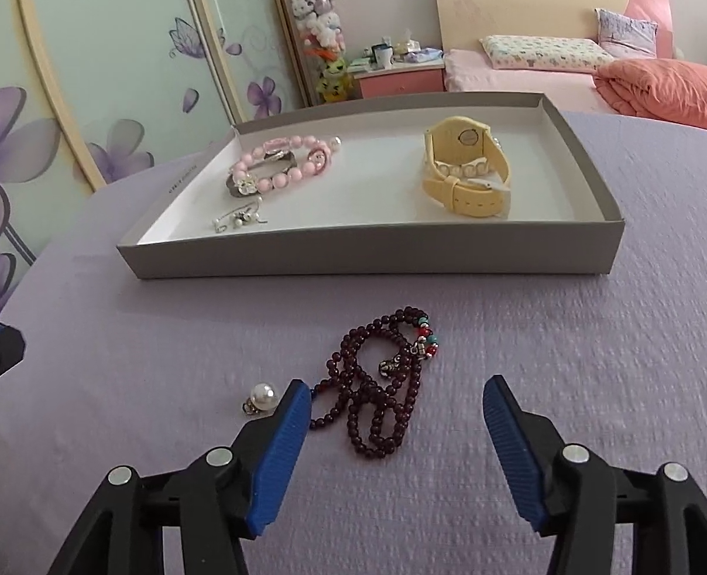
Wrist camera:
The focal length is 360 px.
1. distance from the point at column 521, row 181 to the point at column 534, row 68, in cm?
roughly 159.4 centimetres
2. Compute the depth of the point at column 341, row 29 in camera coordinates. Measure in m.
The depth is 1.750 metres.
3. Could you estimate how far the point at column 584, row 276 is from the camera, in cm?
The depth is 15.9 centimetres.
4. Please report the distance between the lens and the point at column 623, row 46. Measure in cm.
It's 121.9 centimetres away.
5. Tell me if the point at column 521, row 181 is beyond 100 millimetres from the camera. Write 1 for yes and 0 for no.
1
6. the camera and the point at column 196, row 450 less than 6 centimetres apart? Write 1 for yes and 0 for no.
0
